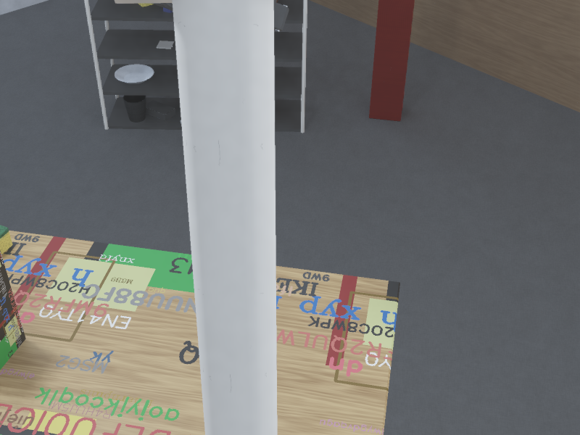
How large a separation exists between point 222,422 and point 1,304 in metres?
0.505

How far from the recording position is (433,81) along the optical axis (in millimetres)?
3172

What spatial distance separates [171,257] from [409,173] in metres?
1.753

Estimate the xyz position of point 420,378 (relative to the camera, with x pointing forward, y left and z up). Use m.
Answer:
(1.955, -0.328, -0.404)

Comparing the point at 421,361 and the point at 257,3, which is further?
the point at 421,361

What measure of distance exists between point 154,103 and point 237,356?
2648 mm

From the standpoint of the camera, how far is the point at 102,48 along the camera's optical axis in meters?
2.727

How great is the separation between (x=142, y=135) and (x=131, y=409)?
210.3 cm

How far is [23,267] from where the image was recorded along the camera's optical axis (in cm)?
99.0

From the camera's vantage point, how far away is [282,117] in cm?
291.7

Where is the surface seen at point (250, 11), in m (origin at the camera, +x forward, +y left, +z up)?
(0.297, 0.015, 0.078)

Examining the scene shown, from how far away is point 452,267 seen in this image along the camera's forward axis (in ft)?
7.497

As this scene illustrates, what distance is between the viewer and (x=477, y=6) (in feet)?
10.240

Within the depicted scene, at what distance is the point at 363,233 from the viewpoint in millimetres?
2402

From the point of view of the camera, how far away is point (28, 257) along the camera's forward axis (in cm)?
100.5

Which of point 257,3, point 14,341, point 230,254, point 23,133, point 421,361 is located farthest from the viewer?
point 23,133

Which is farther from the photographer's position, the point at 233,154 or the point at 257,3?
the point at 233,154

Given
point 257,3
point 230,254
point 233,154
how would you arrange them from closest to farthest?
point 257,3, point 233,154, point 230,254

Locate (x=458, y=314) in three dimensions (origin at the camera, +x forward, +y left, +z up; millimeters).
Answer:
(2134, -461, -264)

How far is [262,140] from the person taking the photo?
329 millimetres

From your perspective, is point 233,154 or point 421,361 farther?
point 421,361

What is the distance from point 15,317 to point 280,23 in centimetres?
43.3

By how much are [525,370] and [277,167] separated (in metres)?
1.104
